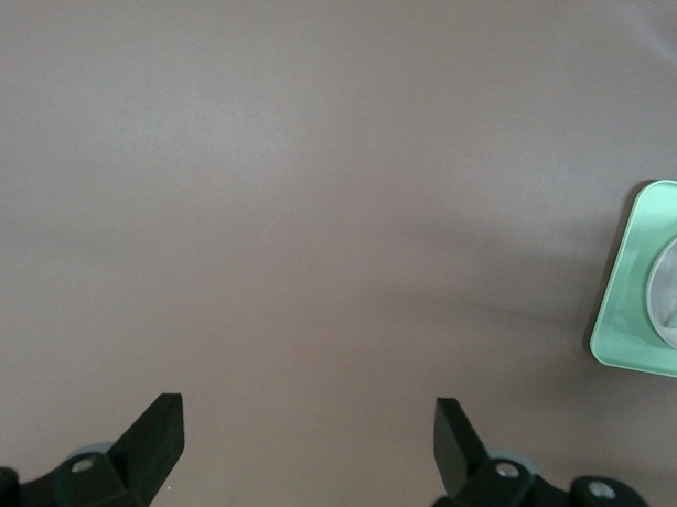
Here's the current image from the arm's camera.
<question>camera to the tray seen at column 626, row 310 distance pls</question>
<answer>0.597 metres.</answer>
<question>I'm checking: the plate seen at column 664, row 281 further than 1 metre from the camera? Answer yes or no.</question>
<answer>No.</answer>
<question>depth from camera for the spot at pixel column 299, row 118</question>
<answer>0.561 metres.</answer>
